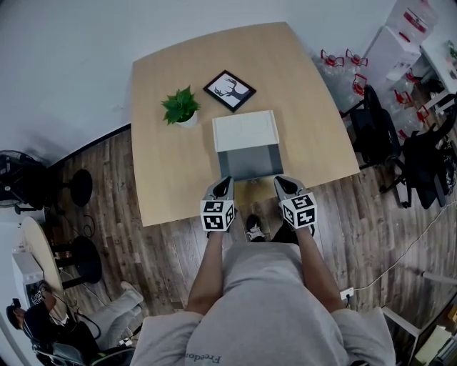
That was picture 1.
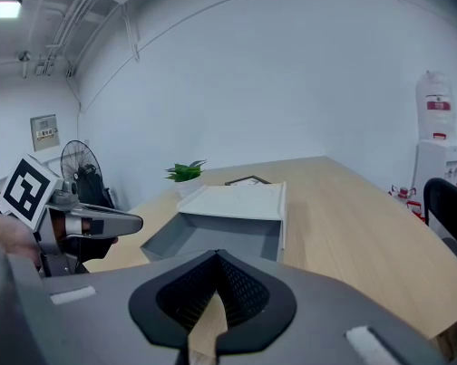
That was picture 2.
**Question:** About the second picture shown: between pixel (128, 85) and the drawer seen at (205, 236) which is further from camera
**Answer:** Pixel (128, 85) is the farther one.

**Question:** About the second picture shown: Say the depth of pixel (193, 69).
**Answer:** Roughly 88 cm from the viewpoint.

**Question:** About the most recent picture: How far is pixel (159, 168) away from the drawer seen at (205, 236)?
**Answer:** Just about 123 cm.

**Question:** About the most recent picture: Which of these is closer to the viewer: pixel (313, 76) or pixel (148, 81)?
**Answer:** Pixel (313, 76) is nearer the lens.

